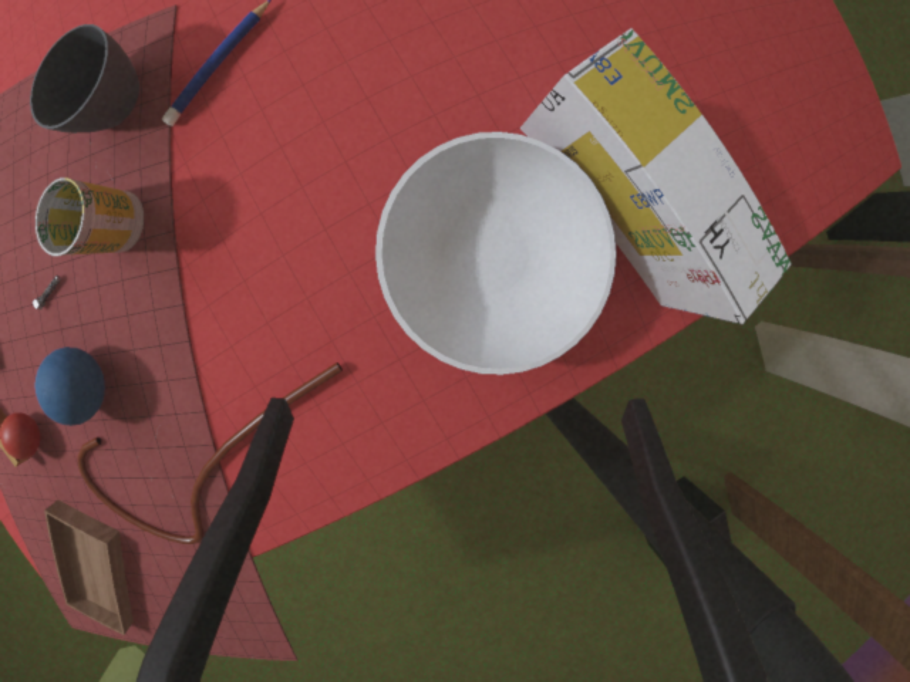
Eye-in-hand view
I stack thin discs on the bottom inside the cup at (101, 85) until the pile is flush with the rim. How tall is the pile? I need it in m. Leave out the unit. 0.056
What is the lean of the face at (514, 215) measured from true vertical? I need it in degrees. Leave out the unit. 84
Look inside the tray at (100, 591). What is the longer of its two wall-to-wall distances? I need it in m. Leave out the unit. 0.120
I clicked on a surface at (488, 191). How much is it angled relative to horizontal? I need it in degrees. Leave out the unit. 35
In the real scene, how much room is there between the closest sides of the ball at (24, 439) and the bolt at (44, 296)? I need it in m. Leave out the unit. 0.092
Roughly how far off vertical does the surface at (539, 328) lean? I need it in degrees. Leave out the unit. 35
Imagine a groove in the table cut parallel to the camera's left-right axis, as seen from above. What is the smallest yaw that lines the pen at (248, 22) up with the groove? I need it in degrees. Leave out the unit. 51
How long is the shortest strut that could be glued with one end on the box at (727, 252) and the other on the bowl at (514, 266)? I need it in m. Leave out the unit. 0.006
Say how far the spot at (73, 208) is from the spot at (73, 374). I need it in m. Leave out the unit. 0.109
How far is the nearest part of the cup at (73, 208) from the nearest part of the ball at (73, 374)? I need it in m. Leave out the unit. 0.069
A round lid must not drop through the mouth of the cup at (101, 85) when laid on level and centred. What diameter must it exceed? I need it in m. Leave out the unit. 0.069
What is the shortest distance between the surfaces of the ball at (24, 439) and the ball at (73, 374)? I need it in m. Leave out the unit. 0.056
